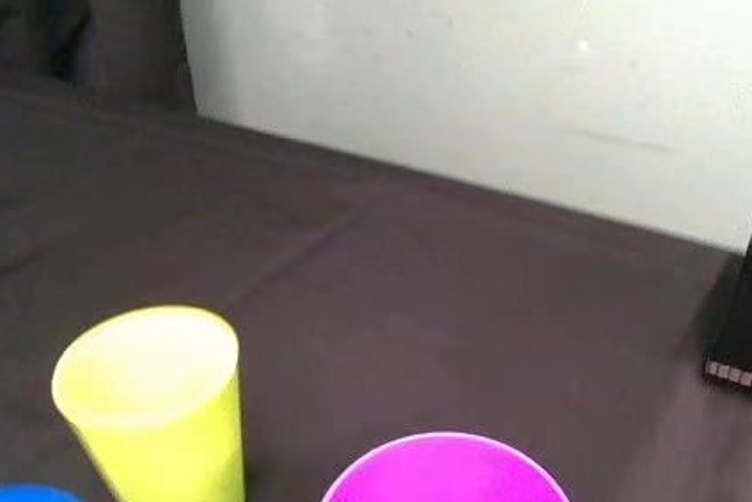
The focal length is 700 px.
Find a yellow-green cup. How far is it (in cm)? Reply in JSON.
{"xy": [144, 385], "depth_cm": 27.8}
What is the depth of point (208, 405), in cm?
23.4
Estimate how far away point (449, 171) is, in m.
0.87
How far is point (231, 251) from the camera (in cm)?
47.1
